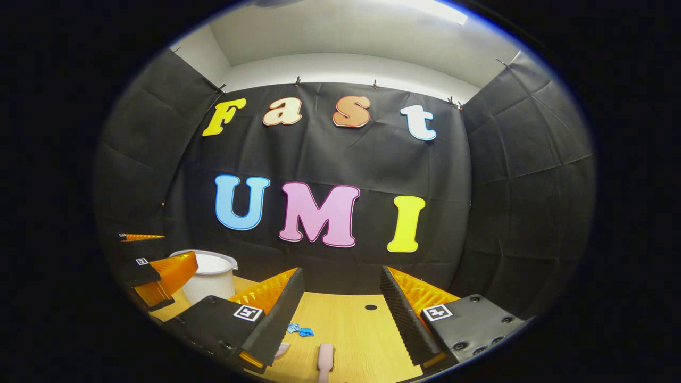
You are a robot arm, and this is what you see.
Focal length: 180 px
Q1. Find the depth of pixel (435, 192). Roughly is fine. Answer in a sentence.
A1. Pixel (435, 192) lies at roughly 69 centimeters from the camera.

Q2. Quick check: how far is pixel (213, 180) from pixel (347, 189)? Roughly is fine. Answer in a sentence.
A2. The vector from pixel (213, 180) to pixel (347, 189) has a length of 65 centimeters.

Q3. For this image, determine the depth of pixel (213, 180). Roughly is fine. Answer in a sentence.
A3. The z-distance from the camera to pixel (213, 180) is 66 centimeters.

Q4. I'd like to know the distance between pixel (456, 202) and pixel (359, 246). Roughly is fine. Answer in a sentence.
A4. The Euclidean distance from pixel (456, 202) to pixel (359, 246) measures 51 centimeters.

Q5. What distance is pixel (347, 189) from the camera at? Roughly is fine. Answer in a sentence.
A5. The camera is separated from pixel (347, 189) by 67 centimeters.

